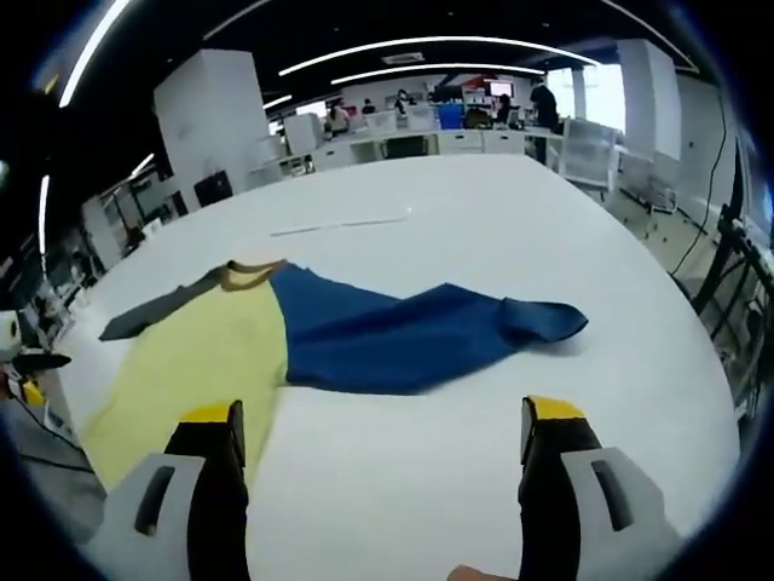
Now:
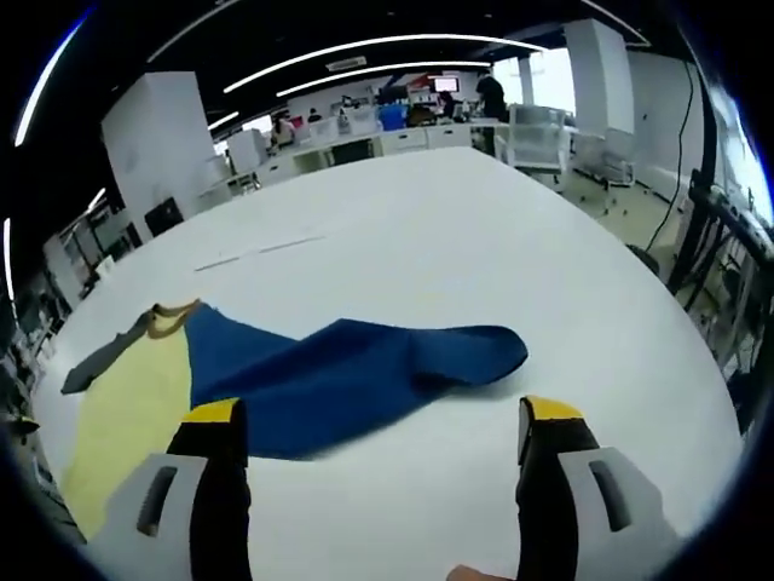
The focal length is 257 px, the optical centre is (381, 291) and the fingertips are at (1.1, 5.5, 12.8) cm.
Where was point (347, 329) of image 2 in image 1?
[447, 293]
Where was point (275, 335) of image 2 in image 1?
[375, 294]
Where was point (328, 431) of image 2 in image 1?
[431, 370]
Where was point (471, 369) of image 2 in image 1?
[547, 329]
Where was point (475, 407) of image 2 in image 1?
[548, 361]
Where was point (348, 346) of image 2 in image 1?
[446, 306]
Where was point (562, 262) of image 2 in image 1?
[609, 267]
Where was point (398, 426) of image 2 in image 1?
[489, 370]
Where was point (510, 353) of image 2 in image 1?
[575, 319]
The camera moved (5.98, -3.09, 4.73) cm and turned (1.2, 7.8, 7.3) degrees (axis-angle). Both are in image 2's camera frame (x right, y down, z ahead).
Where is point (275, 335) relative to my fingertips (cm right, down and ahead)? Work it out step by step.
Match in image 1: (375, 294)
Lens distortion: too large to triangulate
Depth ≈ 23.5 cm
Right of the camera ≈ -10.5 cm
Down from the camera ≈ 4.4 cm
Offset = (right, down, depth) − fingertips = (-10.5, 4.4, 23.5) − (1.1, 5.5, 12.8) = (-11.6, -1.1, 10.7) cm
Between the fingers? no
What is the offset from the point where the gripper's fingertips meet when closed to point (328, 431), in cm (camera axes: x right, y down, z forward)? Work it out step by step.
Match in image 1: (431, 370)
Lens distortion: too large to triangulate
Depth ≈ 15.3 cm
Right of the camera ≈ -3.6 cm
Down from the camera ≈ 9.5 cm
Offset = (right, down, depth) − fingertips = (-3.6, 9.5, 15.3) − (1.1, 5.5, 12.8) = (-4.7, 4.0, 2.5) cm
Between the fingers? no
